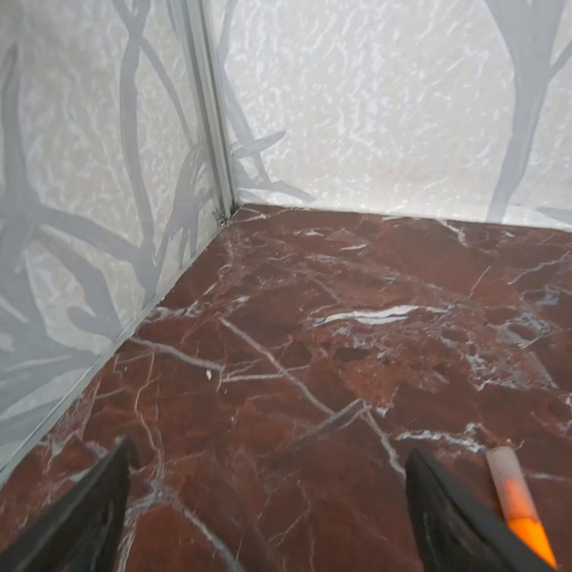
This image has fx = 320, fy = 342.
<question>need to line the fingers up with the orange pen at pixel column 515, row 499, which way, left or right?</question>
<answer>Hmm, right.</answer>
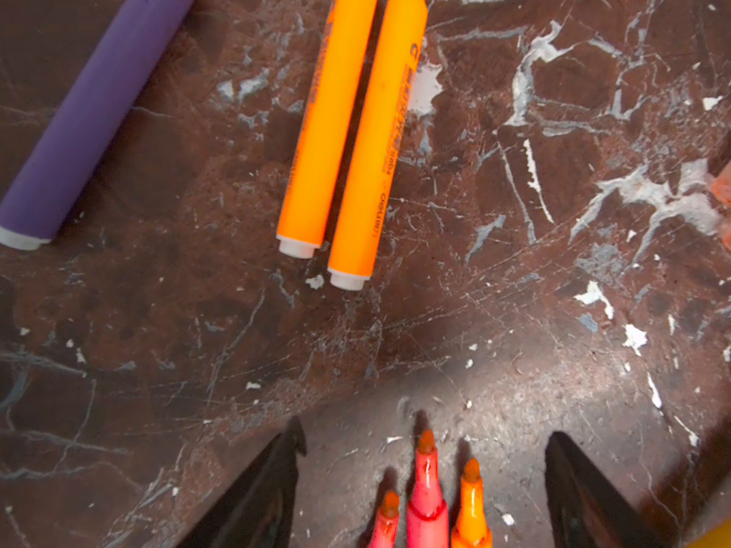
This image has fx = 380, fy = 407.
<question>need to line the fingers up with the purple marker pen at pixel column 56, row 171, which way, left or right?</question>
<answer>Hmm, left.</answer>
